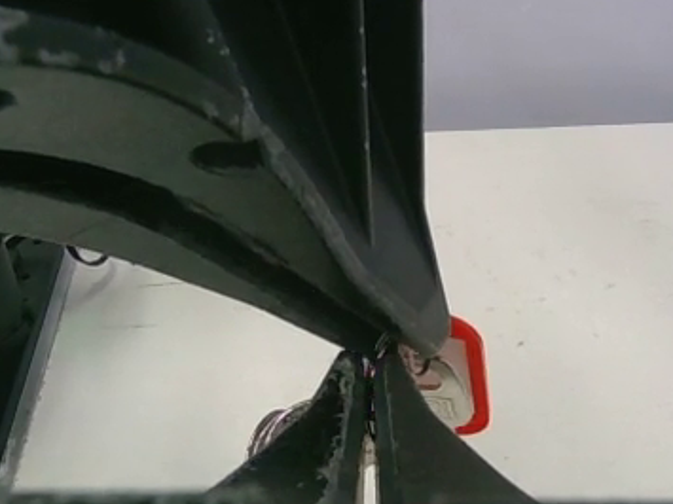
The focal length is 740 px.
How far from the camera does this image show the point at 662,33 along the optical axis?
70.7cm

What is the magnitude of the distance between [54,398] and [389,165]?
12.63 inches

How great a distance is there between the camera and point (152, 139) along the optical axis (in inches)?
3.10

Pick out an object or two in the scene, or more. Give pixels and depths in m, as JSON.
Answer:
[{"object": "red tag", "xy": [465, 378], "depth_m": 0.151}]

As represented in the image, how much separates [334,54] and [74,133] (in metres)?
0.05

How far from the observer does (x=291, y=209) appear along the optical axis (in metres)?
0.10

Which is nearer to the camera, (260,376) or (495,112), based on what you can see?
(260,376)

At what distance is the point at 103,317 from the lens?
457 millimetres

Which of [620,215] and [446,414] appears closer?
[446,414]

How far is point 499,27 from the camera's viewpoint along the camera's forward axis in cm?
68.7

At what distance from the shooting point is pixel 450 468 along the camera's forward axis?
0.09 m

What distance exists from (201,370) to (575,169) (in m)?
0.37

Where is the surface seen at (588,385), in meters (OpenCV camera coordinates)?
(0.141, 0.075, 0.403)

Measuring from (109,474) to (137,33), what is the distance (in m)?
0.32

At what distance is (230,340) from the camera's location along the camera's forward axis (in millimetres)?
438

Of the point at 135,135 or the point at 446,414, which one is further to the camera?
the point at 446,414

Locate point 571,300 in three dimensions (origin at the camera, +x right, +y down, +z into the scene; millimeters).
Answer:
(152, 31, 468)

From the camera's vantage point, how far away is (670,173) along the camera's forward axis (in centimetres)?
61.2
